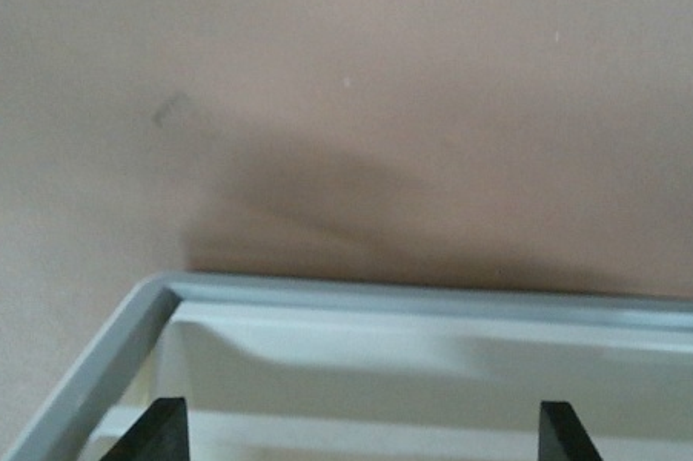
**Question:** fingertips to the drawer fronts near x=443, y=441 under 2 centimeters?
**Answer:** no

